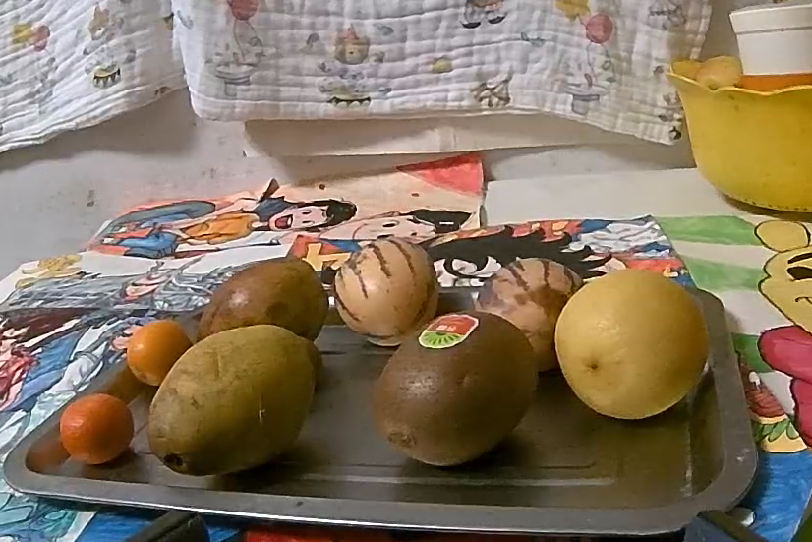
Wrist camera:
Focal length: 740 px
Looking at the smooth pale yellow fruit at <632, 333>, how wide is it? -> about 5.5 cm
Which of the kiwi at <457, 388> or the yellow bowl at <807, 148> is the shorter distance from the camera? -> the kiwi
What's the minimum gripper opening that fits around the kiwi at <457, 388>? -> about 5.9 cm
Judging from the image, how far is the smooth pale yellow fruit at <632, 333> from the kiwi at <457, 388>? -> about 6.4 cm
